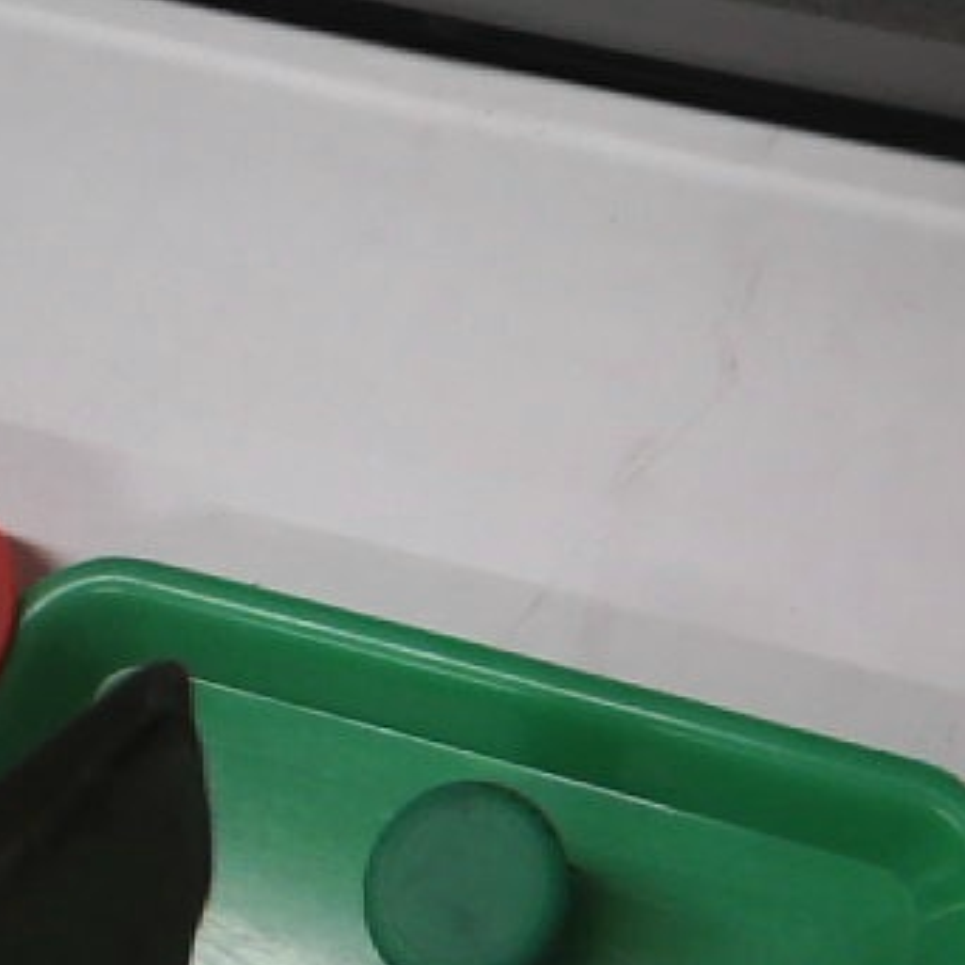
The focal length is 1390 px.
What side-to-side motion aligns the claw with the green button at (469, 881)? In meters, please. left: 0.028 meters
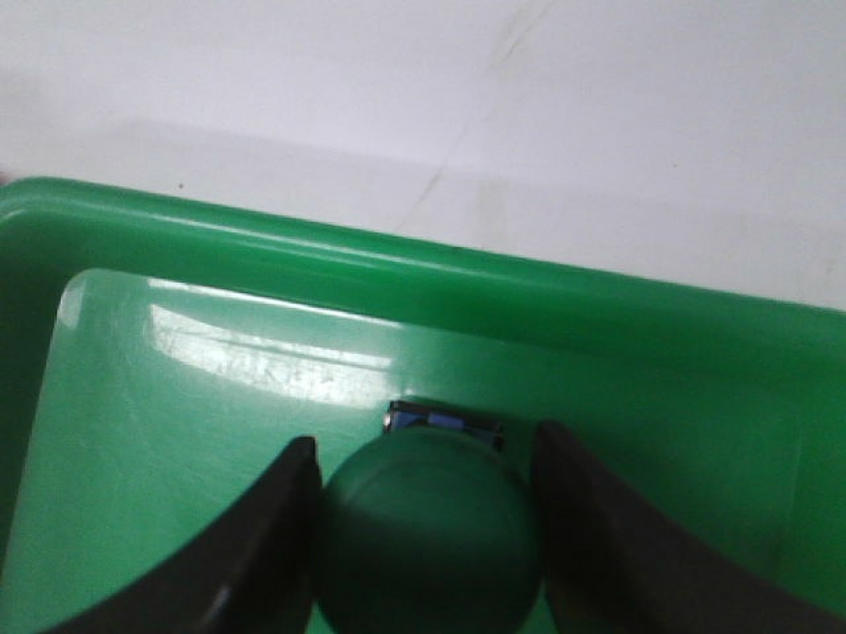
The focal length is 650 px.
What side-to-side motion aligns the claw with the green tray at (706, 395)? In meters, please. right: 0.077 meters
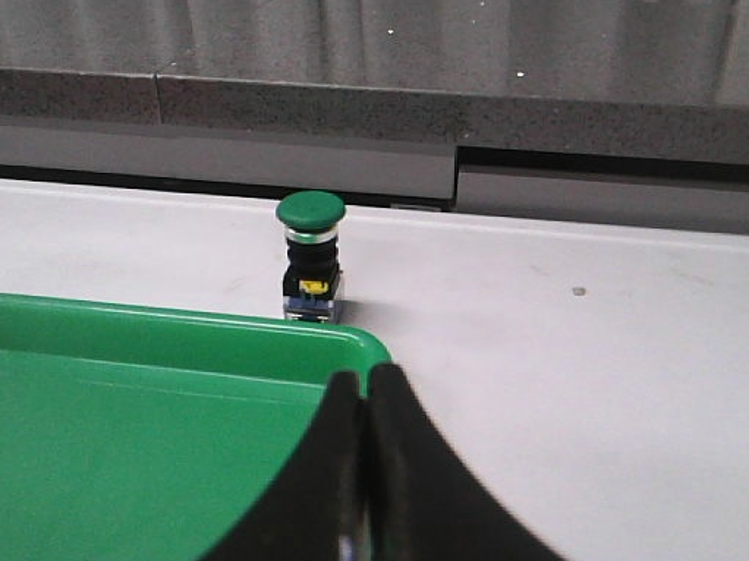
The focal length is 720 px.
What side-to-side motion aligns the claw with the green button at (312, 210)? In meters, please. left: 0.030 meters
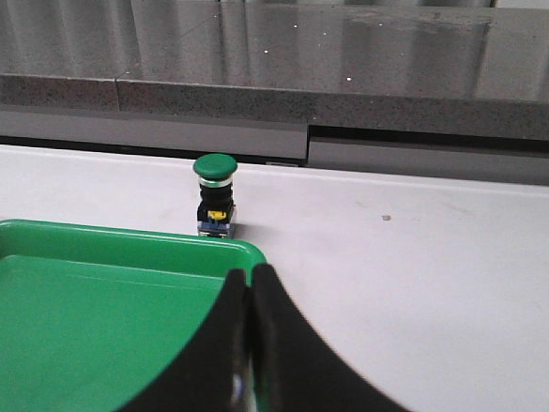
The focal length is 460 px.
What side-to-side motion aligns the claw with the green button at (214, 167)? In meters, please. left: 0.032 meters
